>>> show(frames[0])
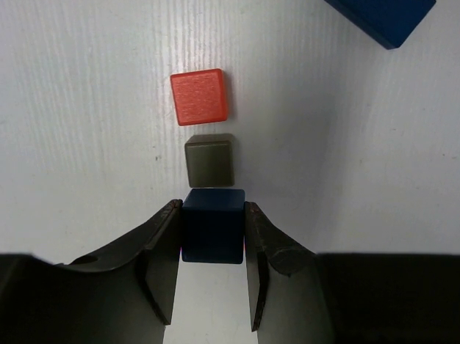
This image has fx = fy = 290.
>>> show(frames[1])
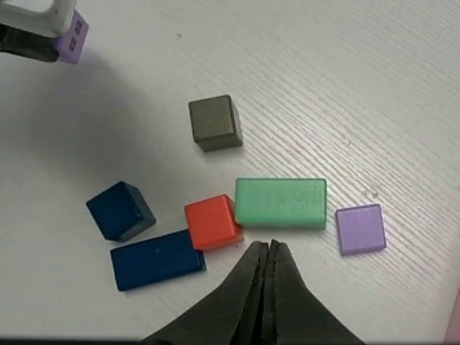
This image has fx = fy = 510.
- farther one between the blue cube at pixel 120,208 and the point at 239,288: The blue cube at pixel 120,208
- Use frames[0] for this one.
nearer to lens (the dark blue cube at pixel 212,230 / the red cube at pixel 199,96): The dark blue cube
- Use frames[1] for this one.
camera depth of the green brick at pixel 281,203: 324 millimetres
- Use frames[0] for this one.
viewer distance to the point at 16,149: 211 millimetres
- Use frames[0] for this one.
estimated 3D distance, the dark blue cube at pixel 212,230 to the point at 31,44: 177 millimetres
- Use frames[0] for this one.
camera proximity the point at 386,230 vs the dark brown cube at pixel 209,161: The dark brown cube at pixel 209,161
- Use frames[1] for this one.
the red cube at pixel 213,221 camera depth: 330 millimetres
